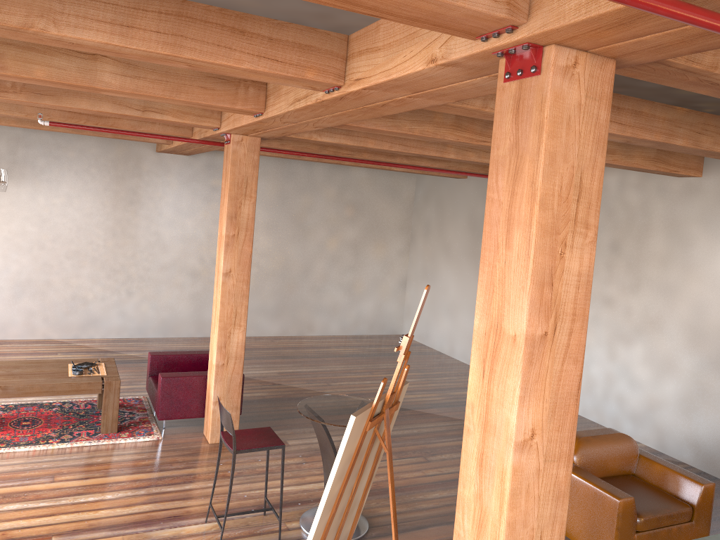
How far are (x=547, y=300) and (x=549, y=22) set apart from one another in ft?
3.00

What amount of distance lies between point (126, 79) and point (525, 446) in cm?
349

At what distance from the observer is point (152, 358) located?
23.3ft

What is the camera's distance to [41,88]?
17.4 feet

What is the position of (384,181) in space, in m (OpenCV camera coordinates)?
(0.48, -1.16, 12.04)

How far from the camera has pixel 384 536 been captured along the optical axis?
4753mm

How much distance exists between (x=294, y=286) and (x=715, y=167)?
710 cm

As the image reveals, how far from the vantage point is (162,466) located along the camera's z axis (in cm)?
562

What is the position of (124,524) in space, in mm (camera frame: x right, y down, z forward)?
(-1740, 2092, 4595)

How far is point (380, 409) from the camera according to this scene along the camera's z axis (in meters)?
3.06

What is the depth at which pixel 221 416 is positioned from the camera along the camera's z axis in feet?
15.1

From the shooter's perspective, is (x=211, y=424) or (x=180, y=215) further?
(x=180, y=215)

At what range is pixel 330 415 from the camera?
4632mm

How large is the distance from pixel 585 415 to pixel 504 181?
680 centimetres

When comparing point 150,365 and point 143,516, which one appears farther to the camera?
point 150,365

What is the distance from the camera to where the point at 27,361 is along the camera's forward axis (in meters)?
6.59

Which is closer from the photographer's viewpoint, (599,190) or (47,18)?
(599,190)

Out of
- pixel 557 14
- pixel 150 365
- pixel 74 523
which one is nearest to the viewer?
pixel 557 14

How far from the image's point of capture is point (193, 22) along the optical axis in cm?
298

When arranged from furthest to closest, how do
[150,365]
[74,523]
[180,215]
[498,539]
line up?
[180,215] → [150,365] → [74,523] → [498,539]

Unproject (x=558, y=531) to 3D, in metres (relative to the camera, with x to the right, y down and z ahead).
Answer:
(0.73, 1.06, 2.28)

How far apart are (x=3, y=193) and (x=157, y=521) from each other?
261 inches

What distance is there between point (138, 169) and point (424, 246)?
17.4 ft
